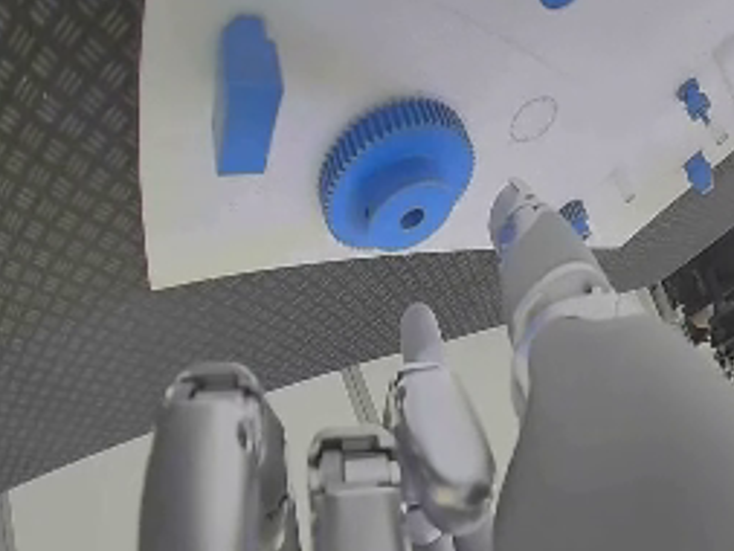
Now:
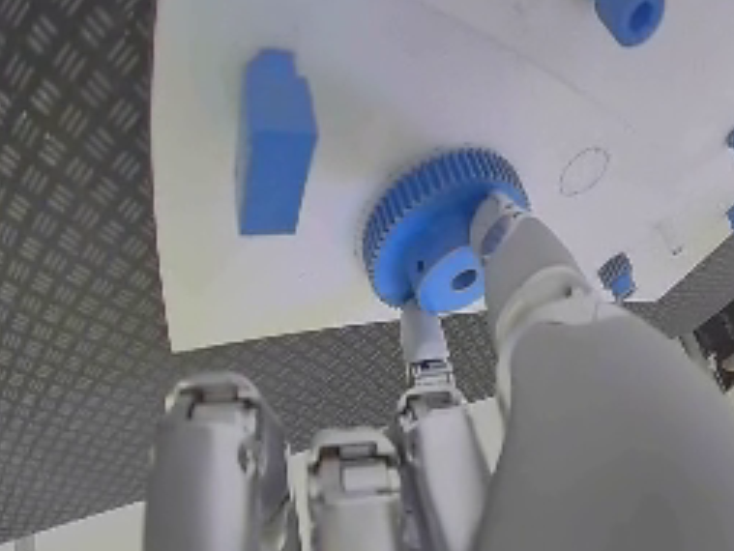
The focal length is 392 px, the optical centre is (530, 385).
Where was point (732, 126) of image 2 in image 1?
[682, 80]
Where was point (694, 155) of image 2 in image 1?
[644, 107]
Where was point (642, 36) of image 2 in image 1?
[566, 0]
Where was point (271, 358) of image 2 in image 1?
[241, 295]
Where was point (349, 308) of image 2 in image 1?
[313, 245]
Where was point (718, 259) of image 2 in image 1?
[677, 210]
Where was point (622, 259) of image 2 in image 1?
[578, 205]
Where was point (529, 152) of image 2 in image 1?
[476, 102]
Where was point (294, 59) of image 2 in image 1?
[264, 23]
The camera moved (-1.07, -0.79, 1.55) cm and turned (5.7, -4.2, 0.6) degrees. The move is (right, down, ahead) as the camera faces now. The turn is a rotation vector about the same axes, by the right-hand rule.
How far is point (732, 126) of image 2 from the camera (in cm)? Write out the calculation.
Match in image 1: (682, 80)
Lens distortion: too large to triangulate
Depth ≈ 17.4 cm
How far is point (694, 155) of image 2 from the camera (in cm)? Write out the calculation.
Match in image 1: (644, 107)
Lens distortion: too large to triangulate
Depth ≈ 18.3 cm
